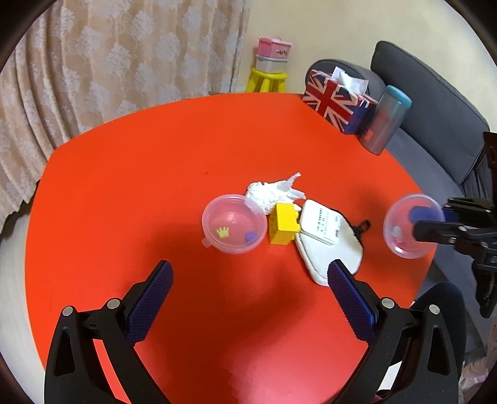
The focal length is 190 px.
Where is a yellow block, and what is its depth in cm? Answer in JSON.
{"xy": [282, 227], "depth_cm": 17.0}
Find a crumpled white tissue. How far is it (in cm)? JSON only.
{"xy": [270, 192], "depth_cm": 19.1}
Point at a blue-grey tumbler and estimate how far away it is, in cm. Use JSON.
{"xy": [385, 121], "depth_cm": 28.7}
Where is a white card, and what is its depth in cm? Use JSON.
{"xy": [323, 224], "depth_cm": 18.8}
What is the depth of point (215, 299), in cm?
15.3
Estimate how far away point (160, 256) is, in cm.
16.5
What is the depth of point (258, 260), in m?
0.180
